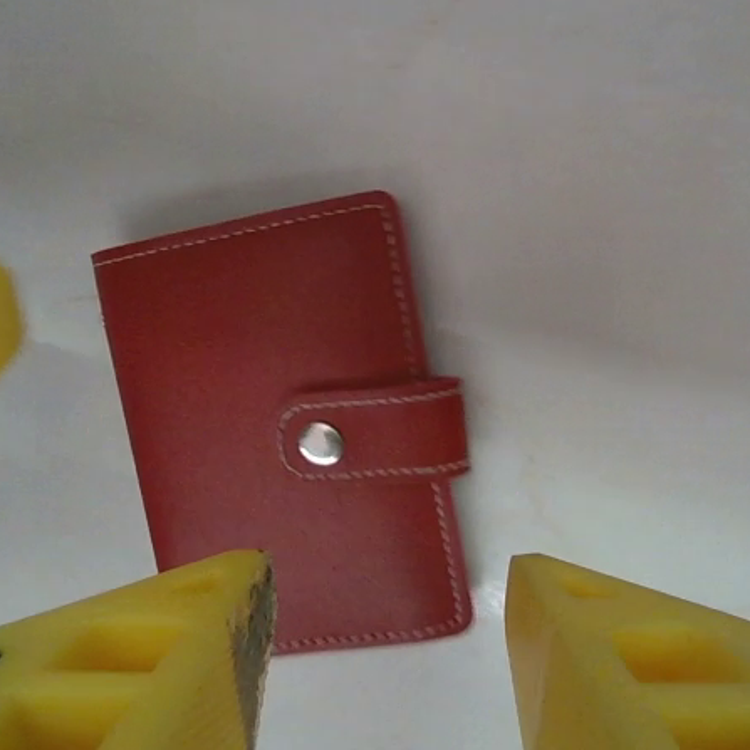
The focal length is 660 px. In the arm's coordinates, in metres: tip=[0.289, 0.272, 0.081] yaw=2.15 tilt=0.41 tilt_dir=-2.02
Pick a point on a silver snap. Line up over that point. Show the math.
Silver snap: pixel (319, 443)
Going straight down, the gripper lands at: (440, 475)
Error right in the image ≈ -0.026 m
Error up in the image ≈ 0.005 m
Image right, in the arm's axes = (cos(yaw), sin(yaw)) = (cos(2.15), sin(2.15)) = (-0.547, 0.837)
Image up, in the arm's axes = (-sin(yaw), cos(yaw)) = (-0.837, -0.547)
Move = error right * image right + error up * image up = -0.026 * (-0.547, 0.837) + 0.005 * (-0.837, -0.547) = (0.010, -0.024) m
Target = tip + move = (0.289, 0.272) + (0.010, -0.024) = (0.299, 0.248) m
Distance to move = sqrt(0.010^2 + (-0.024)^2) = 0.026 m
Lined up to begin with (within 0.02 m)? 0.026 >= 0.02, so no
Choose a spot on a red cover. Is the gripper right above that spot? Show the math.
Red cover: pixel (262, 326)
Going straight down, the gripper lands at: (440, 475)
Error right in the image ≈ -0.040 m
Error up in the image ≈ 0.031 m
Image right, in the arm's axes = (cos(yaw), sin(yaw)) = (cos(2.15), sin(2.15)) = (-0.547, 0.837)
Image up, in the arm's axes = (-sin(yaw), cos(yaw)) = (-0.837, -0.547)
Move = error right * image right + error up * image up = -0.040 * (-0.547, 0.837) + 0.031 * (-0.837, -0.547) = (-0.004, -0.050) m
Target = tip + move = (0.289, 0.272) + (-0.004, -0.050) = (0.285, 0.222) m
Distance to move = sqrt((-0.004)^2 + (-0.050)^2) = 0.050 m
Lined up (within 0.02 m)? 0.050 >= 0.02, so no
